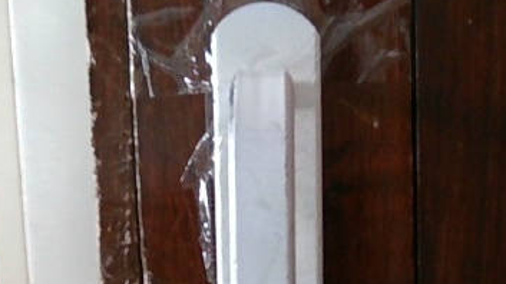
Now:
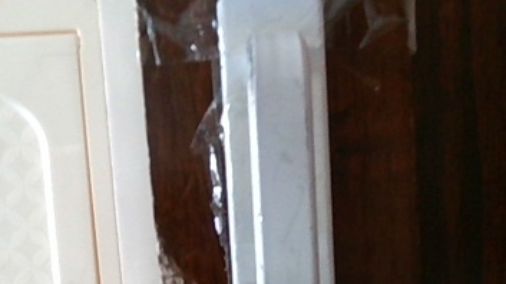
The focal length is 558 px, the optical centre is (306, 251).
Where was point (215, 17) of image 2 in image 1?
moved
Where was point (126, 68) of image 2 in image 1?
[46, 12]
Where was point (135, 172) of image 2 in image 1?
[57, 185]
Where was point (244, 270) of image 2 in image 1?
moved
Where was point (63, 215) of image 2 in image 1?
out of view
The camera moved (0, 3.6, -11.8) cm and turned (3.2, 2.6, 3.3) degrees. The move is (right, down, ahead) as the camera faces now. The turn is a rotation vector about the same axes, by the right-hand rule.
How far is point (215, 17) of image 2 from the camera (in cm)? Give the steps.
Match in image 1: it moved, so can't triangulate
Depth by eye ≈ 14.7 cm
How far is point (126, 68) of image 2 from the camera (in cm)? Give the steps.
Match in image 1: (46, 12)
Lens distortion: small
Without the rotation = (46, 12) rotated by (-3.2, -2.6, -3.3) degrees = (8, 59)
Disparity in x = 8 - 126 = -118 px
Pixels from centre = 8 - 306 = -298 px
Depth = (focal length · move right - pixels from centre · move ahead) / disparity = (558 · 0 - (-298) · (-11.8)) / (-118) = (0 - 3516.4) / (-118) = -3516.4 / (-118) = 29.8 cm
